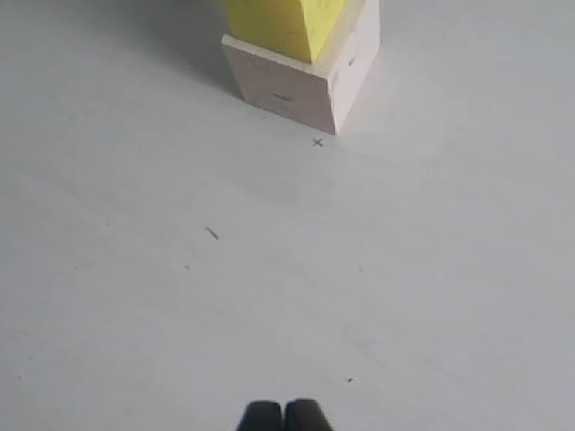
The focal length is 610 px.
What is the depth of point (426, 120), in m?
0.459
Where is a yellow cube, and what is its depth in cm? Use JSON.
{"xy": [293, 28], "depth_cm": 36.7}
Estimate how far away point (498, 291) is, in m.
0.420
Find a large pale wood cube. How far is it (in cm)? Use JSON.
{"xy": [315, 94], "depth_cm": 42.0}
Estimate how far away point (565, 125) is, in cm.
43.9
